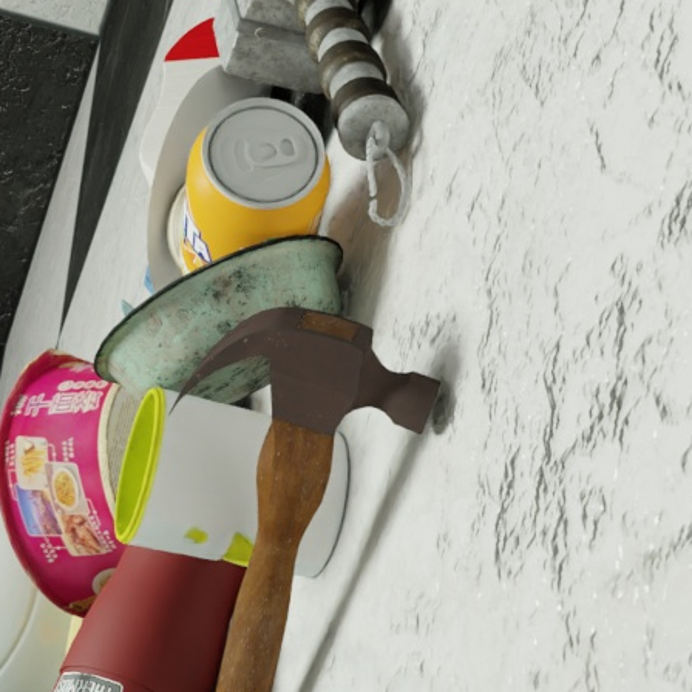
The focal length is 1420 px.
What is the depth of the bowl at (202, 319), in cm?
80.6
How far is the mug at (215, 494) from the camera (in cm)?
75.5
